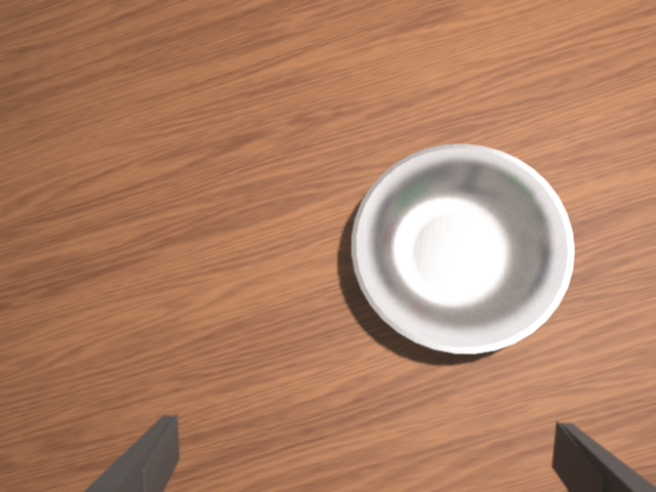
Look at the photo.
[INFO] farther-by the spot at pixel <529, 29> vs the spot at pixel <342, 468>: 5.7 centimetres
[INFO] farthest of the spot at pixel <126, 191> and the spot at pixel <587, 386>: the spot at pixel <126, 191>
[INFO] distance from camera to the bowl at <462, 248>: 32.4 centimetres
